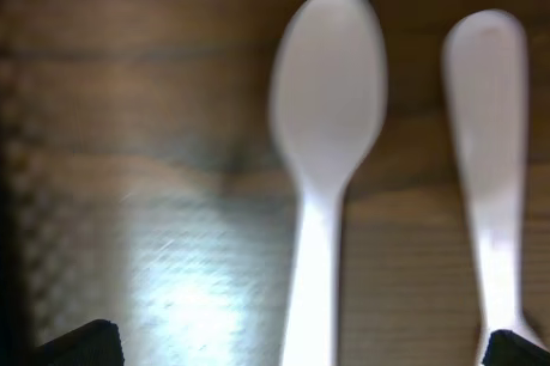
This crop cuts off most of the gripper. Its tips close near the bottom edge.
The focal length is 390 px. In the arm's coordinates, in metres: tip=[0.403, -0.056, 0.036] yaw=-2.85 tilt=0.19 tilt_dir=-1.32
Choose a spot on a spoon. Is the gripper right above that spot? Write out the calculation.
Spoon: at (328, 79)
Spot straight below the gripper: (299, 276)
Error right in the picture ≈ 0.009 m
Error up in the picture ≈ 0.068 m
Picture right, in the arm's axes = (cos(yaw), sin(yaw)) = (cos(-2.85), sin(-2.85)) = (-0.958, -0.287)
Picture up, in the arm's axes = (-sin(yaw), cos(yaw)) = (0.287, -0.958)
Move = error right * picture right + error up * picture up = 0.009 * (-0.958, -0.287) + 0.068 * (0.287, -0.958) = (0.011, -0.068) m
New position = tip + move = (0.403, -0.056) + (0.011, -0.068) = (0.414, -0.124) m
Distance to move = sqrt(0.011^2 + (-0.068)^2) = 0.069 m
Lined up (within 0.02 m)? 0.069 >= 0.02, so no
